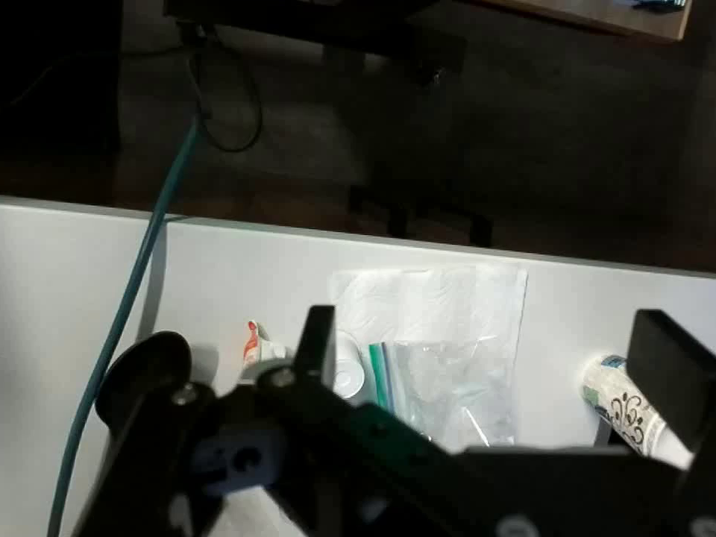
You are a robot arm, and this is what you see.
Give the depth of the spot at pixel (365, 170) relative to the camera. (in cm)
From the lens, the spot at pixel (365, 170) is about 127.0 cm away.
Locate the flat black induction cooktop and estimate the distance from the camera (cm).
I can't answer that: there isn't a flat black induction cooktop in the photo.
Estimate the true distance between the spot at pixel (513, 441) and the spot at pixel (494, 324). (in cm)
The direct distance between the spot at pixel (513, 441) and the spot at pixel (494, 324) works out to 13.2 cm.
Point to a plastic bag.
(456, 387)
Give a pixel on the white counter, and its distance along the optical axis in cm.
(561, 321), 54.4 cm
